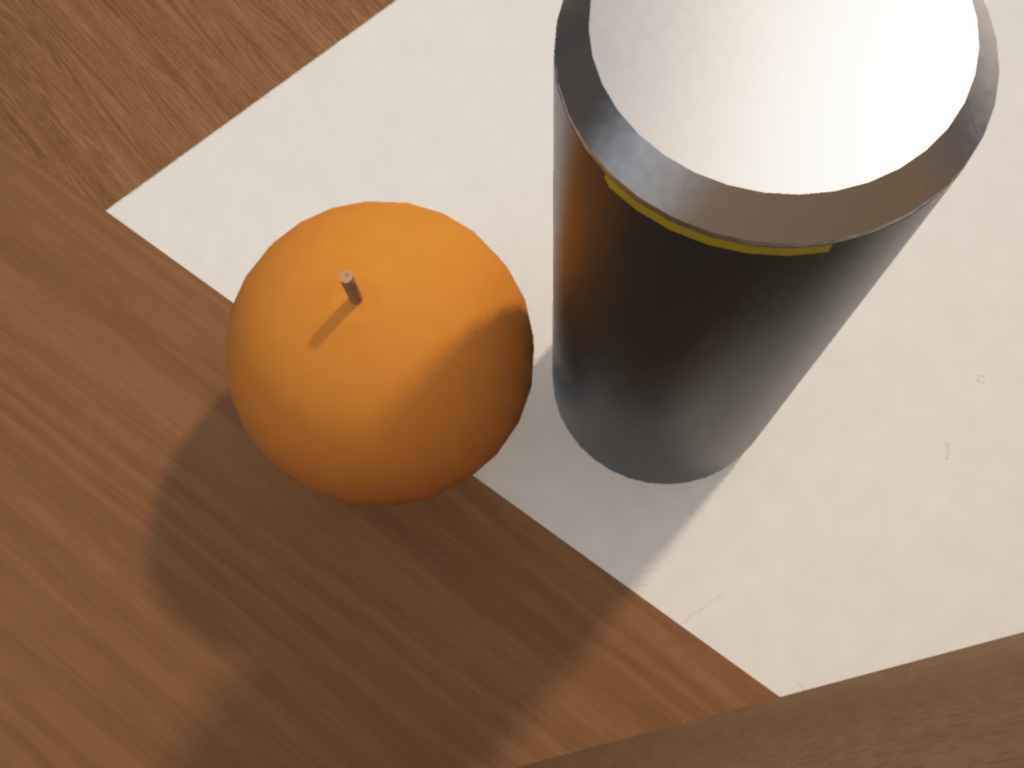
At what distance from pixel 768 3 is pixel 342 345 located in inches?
3.90

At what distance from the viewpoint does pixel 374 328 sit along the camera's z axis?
18.3 centimetres

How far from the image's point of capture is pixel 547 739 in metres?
0.216

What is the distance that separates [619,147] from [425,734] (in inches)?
5.99

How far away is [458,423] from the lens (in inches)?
7.47

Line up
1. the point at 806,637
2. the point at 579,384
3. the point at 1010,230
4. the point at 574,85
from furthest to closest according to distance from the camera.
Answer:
the point at 1010,230 → the point at 806,637 → the point at 579,384 → the point at 574,85

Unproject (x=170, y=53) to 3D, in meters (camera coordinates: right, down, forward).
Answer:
(-0.353, -0.341, 1.007)

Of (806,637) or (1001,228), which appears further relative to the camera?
(1001,228)

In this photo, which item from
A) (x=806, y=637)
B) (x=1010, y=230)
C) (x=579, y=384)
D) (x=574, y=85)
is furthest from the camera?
(x=1010, y=230)

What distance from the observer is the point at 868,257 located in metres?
0.119

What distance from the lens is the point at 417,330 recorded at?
18.4cm

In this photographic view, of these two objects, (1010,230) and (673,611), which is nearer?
(673,611)

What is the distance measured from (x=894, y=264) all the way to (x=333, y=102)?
0.512 feet

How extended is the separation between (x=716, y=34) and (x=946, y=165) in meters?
0.030

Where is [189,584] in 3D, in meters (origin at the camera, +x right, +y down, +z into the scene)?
(-0.076, 0.047, 0.230)

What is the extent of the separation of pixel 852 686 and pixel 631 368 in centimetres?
7.9

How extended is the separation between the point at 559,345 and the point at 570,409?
1.01 inches

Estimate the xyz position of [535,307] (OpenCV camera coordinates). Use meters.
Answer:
(0.006, -0.020, 0.249)

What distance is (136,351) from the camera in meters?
0.249

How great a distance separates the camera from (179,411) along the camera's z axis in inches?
9.57

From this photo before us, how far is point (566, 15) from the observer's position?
11.9 cm

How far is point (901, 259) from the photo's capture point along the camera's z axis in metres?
0.249
